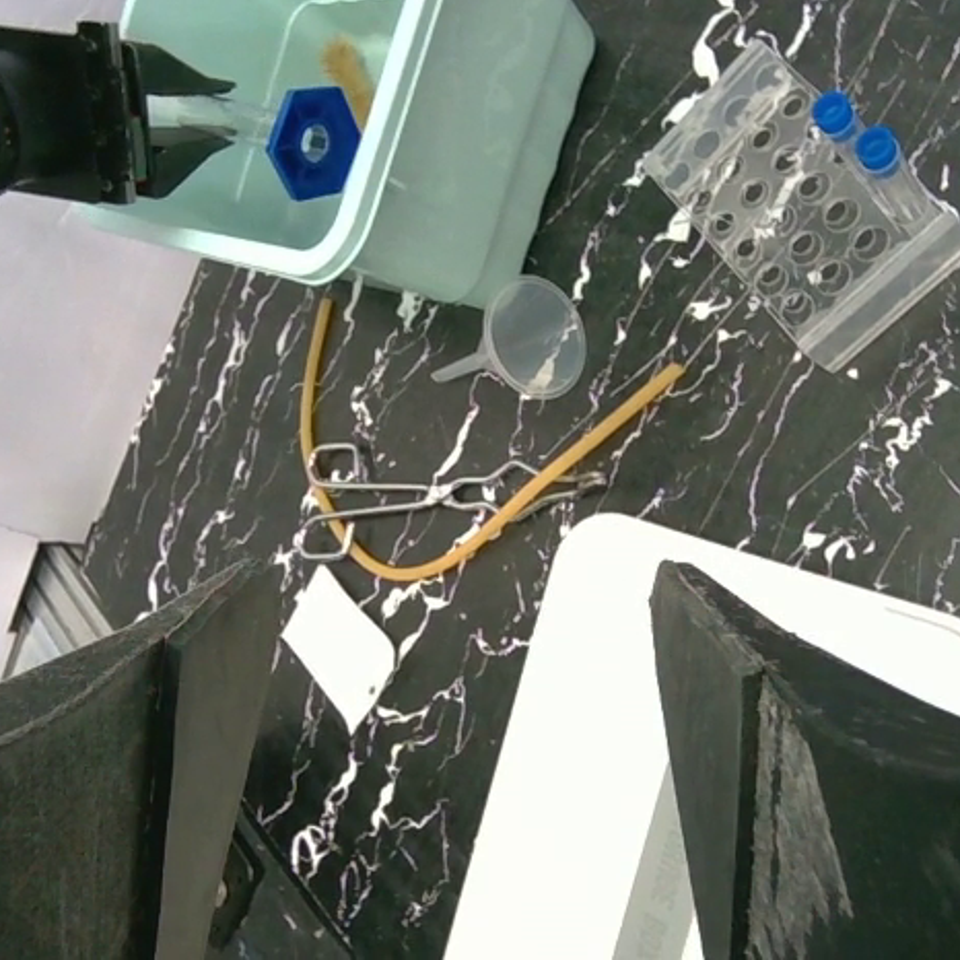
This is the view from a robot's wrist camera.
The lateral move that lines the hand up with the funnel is 26 mm to the right.
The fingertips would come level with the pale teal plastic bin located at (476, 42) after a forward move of 336 mm.
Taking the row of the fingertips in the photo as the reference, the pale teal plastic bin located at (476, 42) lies above it.
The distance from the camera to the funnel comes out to 481 mm.
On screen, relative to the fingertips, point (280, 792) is lower.
